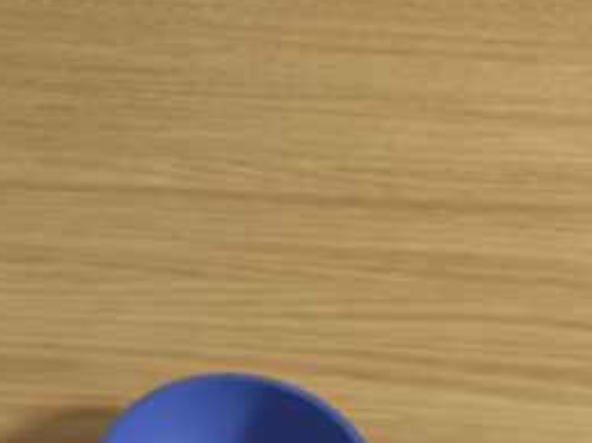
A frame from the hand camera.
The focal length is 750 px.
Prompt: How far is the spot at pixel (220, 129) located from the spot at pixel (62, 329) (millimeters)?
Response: 188 mm

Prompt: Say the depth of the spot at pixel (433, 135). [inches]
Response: 18 in

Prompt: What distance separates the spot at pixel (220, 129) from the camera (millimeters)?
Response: 438 mm

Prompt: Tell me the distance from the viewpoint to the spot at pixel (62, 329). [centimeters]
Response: 28 cm

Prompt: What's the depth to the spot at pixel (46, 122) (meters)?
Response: 0.42 m

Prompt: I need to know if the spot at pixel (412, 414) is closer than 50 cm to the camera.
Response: yes

